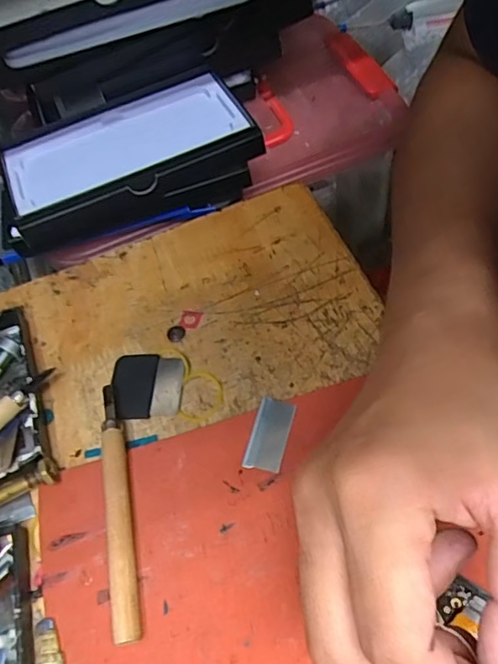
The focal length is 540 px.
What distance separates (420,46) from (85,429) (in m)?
0.469

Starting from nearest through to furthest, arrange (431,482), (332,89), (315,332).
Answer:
(431,482), (315,332), (332,89)

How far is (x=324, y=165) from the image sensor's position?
0.416m

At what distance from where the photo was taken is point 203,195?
15.24 inches

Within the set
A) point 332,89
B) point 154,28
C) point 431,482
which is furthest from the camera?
point 332,89

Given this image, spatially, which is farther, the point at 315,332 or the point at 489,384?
the point at 315,332

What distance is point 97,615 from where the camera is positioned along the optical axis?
23.4cm

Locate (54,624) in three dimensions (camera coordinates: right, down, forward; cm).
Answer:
(-8.5, 12.9, 23.4)

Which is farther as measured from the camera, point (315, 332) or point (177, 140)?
point (177, 140)

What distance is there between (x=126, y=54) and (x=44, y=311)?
0.627ft

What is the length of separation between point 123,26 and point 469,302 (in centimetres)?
30.8

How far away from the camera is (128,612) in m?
0.225

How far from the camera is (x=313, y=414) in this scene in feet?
0.895

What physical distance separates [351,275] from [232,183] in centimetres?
11.8

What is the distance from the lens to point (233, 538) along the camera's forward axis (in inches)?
9.63

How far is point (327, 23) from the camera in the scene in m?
0.493

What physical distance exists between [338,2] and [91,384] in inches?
17.78

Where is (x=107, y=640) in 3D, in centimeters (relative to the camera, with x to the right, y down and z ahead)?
(-6.1, 13.3, 22.9)

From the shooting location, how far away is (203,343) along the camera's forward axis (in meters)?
0.313

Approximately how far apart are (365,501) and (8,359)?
0.233m

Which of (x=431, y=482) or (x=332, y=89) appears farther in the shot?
(x=332, y=89)

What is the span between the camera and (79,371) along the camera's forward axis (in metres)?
0.313

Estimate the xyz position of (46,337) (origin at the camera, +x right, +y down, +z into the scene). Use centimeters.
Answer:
(-12.0, 0.4, 32.9)
